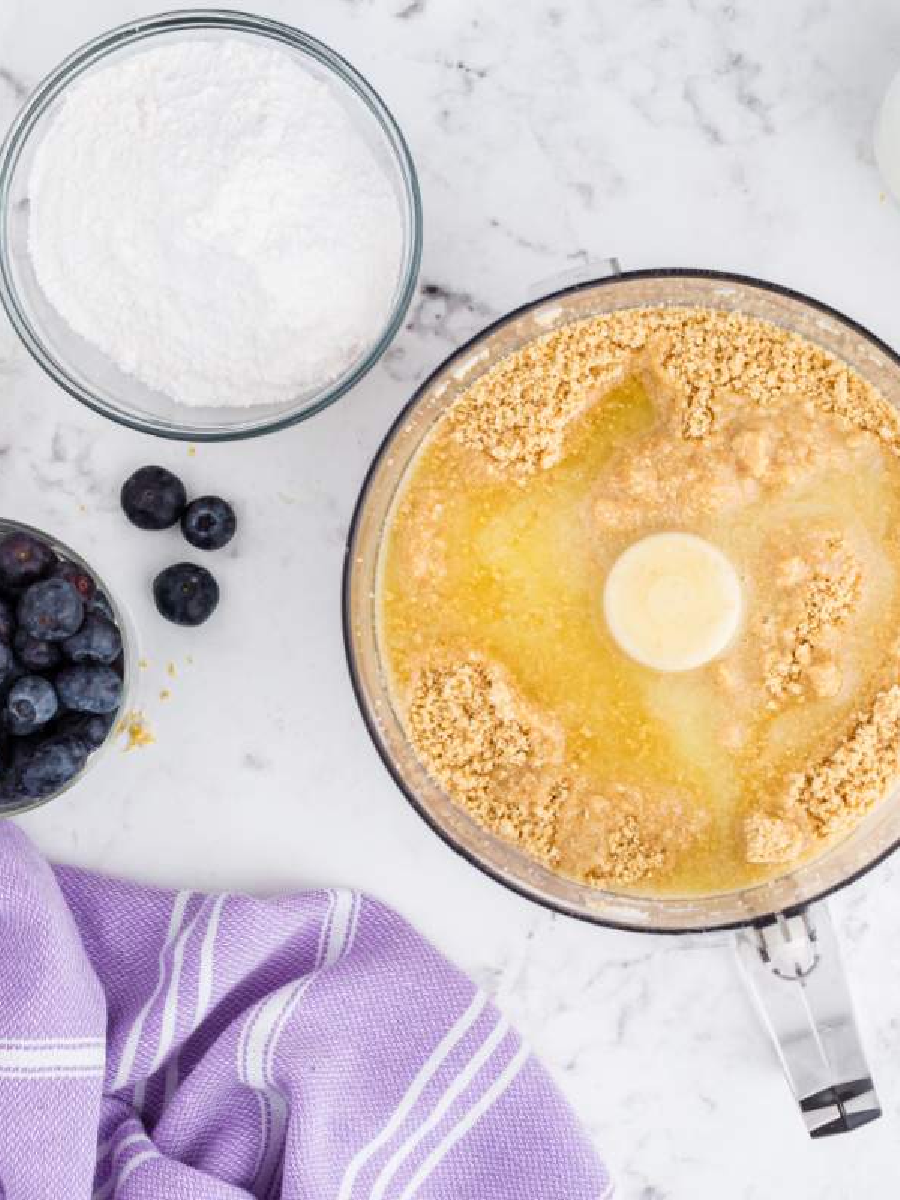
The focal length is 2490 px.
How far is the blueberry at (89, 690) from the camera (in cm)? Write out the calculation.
Edges: (55, 686), (124, 686)
Actual size ≈ 2.0 cm
Apparent size = 124 − 55 = 69 px
Depth = focal length × actual size ÷ apparent size = 2490 × 2.0 ÷ 69 = 72.2 cm
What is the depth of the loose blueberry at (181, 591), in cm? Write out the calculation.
Edges: (152, 595), (220, 595)
Actual size ≈ 2.1 cm
Apparent size = 220 − 152 = 68 px
Depth = focal length × actual size ÷ apparent size = 2490 × 2.1 ÷ 68 = 76.9 cm
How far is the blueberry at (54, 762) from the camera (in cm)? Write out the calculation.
Edges: (18, 765), (85, 765)
Actual size ≈ 2.0 cm
Apparent size = 85 − 18 = 67 px
Depth = focal length × actual size ÷ apparent size = 2490 × 2.0 ÷ 67 = 74.3 cm
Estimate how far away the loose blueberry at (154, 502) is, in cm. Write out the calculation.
Edges: (120, 498), (188, 498)
Actual size ≈ 2.1 cm
Apparent size = 188 − 120 = 68 px
Depth = focal length × actual size ÷ apparent size = 2490 × 2.1 ÷ 68 = 76.9 cm
